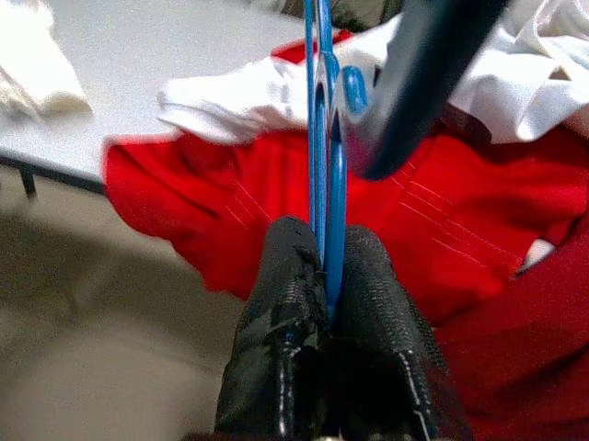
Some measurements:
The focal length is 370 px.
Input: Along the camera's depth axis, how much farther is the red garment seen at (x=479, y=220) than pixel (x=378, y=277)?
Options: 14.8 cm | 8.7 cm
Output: 14.8 cm
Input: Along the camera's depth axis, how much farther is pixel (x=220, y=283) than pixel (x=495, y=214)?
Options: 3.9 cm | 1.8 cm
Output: 3.9 cm
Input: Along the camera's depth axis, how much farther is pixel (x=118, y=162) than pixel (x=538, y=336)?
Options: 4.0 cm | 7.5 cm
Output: 4.0 cm
